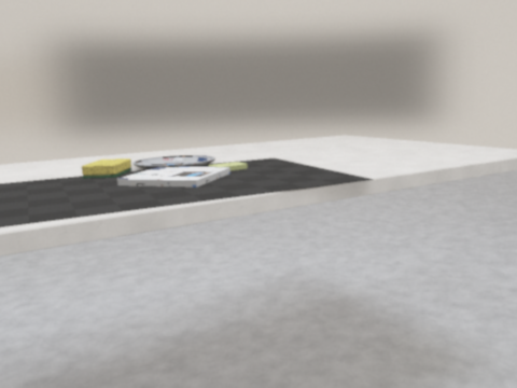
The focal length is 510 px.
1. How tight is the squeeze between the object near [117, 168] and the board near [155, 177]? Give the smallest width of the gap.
5.7cm
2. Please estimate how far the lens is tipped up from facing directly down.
79°
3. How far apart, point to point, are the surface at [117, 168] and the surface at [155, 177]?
14.0cm
